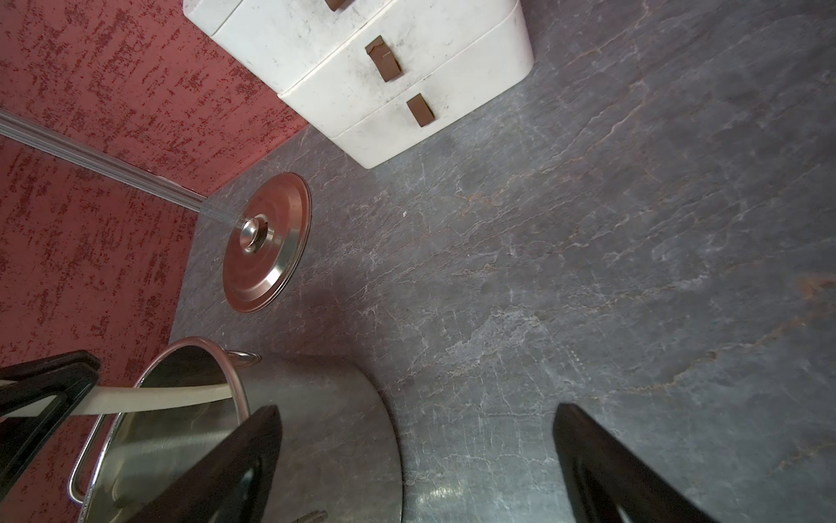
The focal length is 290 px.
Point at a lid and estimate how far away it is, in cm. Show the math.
Location: (268, 236)
Opposite edges: (234, 308), (300, 176)
Span in pixels = sqrt((300 - 234)**2 + (308 - 176)**2) = 148 px
Actual span ~ 26.1 cm
Distance from the camera = focal length * actual span / span in pixels = 290 * 26.1 / 148 = 51.1 cm
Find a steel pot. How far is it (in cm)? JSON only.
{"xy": [338, 467], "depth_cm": 21.9}
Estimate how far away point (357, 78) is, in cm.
32.6
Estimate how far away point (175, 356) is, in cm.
28.5
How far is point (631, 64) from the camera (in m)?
0.289
